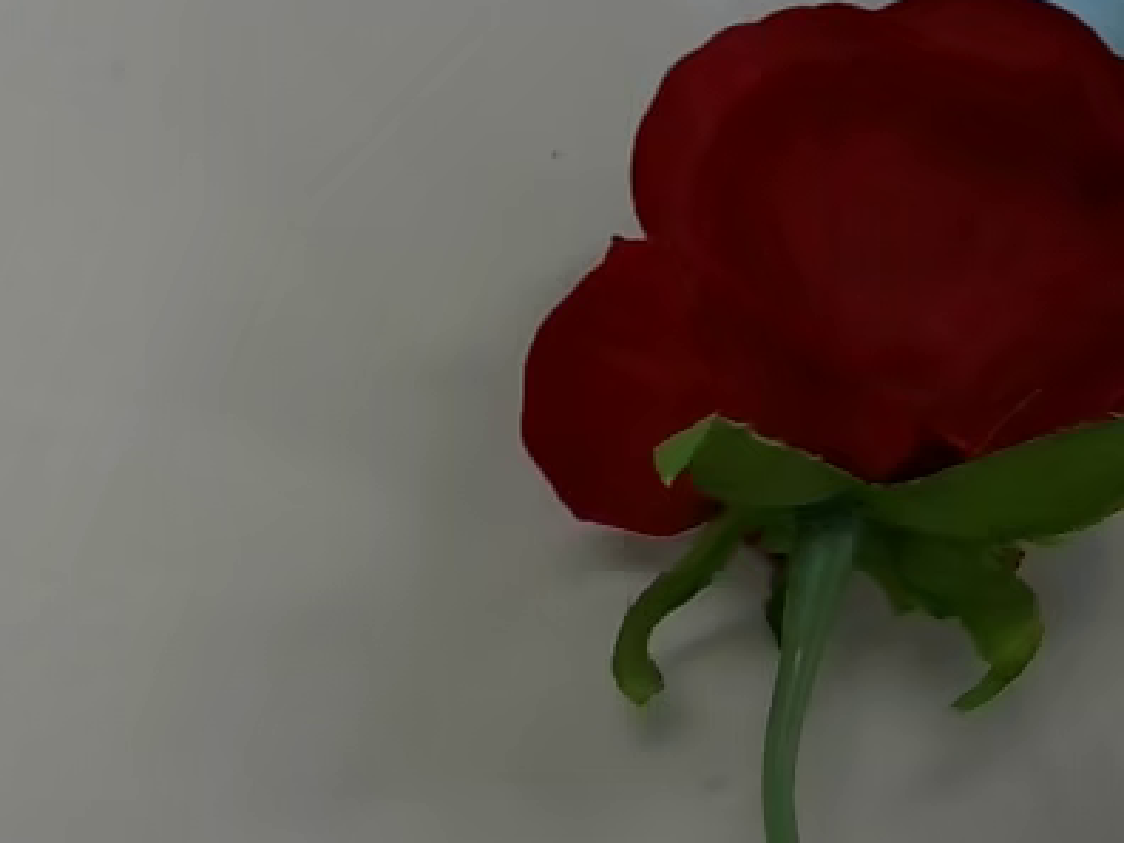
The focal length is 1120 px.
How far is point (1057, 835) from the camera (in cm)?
19.2
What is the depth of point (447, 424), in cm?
18.6
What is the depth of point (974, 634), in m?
0.154
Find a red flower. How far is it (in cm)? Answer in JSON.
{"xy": [932, 225], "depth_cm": 12.8}
